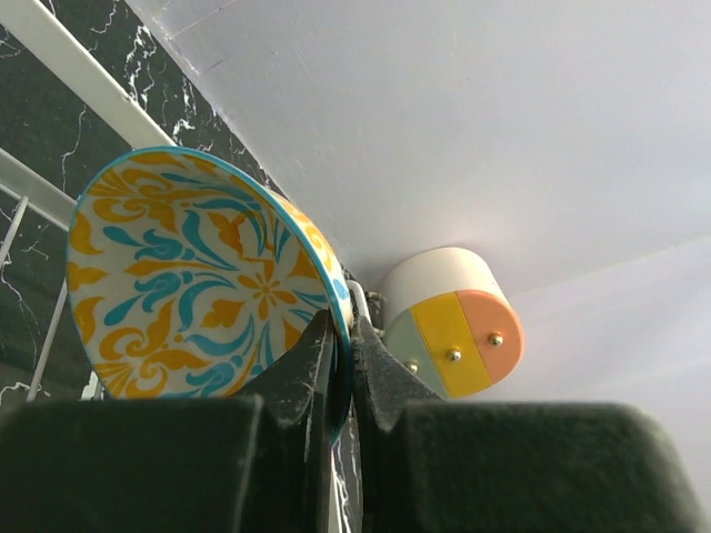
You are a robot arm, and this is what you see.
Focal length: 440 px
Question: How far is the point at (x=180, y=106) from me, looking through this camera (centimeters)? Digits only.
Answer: 42.6

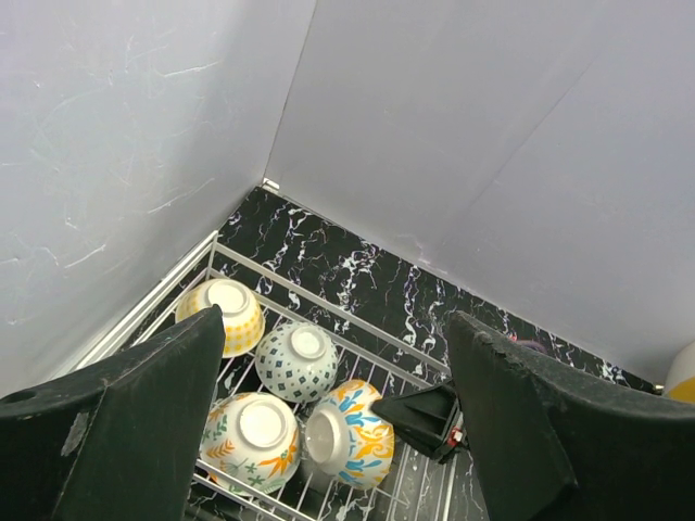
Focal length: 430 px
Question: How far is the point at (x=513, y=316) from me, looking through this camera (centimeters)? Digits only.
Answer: 91.0

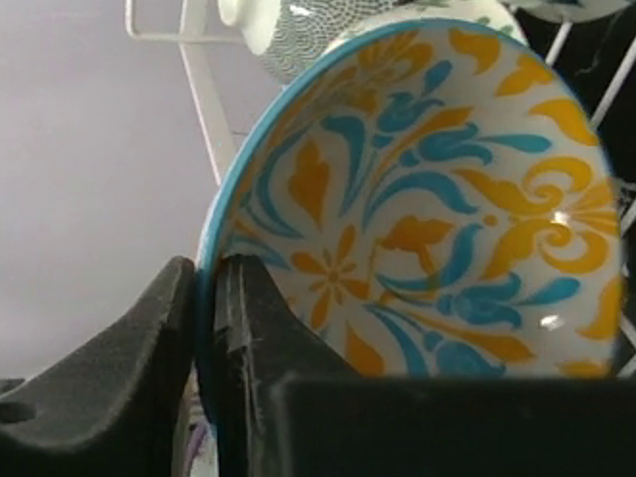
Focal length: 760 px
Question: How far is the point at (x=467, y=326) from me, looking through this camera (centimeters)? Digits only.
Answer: 20.4

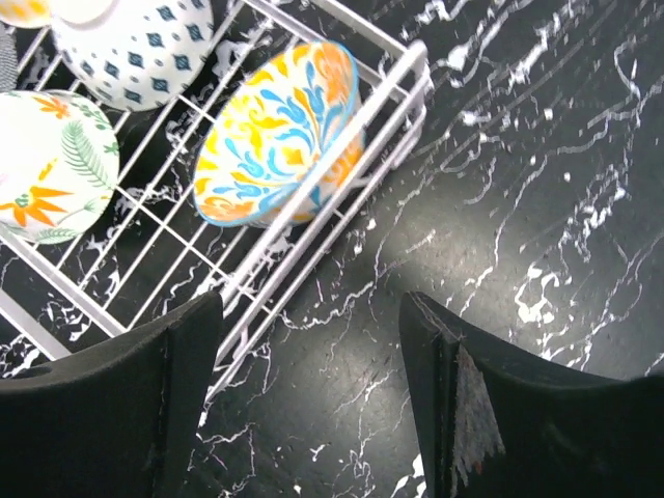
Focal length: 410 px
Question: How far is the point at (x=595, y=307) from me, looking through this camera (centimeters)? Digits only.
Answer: 28.9

